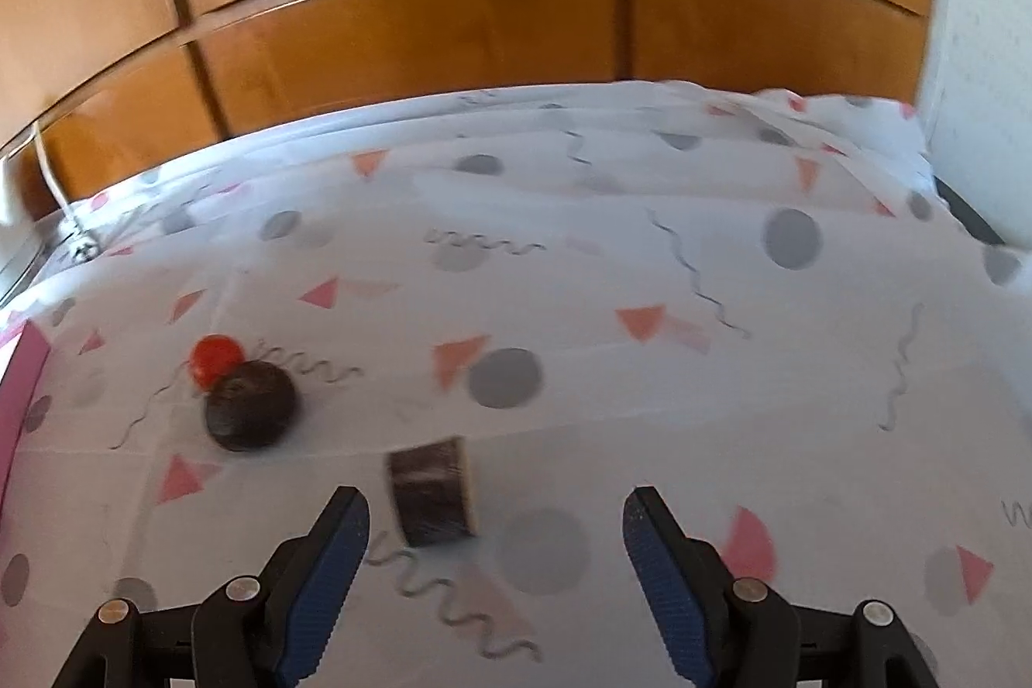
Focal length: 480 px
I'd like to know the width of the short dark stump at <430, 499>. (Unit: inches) 0.9 in
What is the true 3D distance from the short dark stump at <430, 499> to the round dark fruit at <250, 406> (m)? 0.090 m
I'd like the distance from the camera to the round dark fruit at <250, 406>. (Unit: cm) 17.1 cm
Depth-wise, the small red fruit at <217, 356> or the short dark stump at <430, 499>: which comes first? the short dark stump
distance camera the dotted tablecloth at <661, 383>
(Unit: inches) 7.2 in
